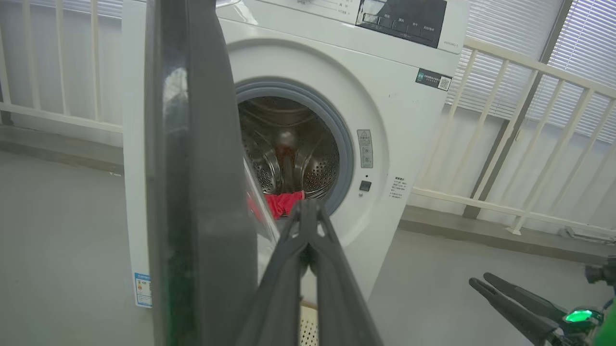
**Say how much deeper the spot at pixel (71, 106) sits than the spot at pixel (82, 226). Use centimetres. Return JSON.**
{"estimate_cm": 37.1}

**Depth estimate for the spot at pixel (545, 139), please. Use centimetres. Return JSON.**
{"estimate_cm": 141.3}

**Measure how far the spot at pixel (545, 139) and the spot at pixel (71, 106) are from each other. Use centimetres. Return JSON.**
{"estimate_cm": 284.3}

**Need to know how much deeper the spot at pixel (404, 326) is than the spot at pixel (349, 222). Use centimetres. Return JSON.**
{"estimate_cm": 23.2}

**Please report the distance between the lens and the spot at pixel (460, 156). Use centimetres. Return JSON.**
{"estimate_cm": 151.9}

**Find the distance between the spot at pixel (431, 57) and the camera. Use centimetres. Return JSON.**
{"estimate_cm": 41.5}

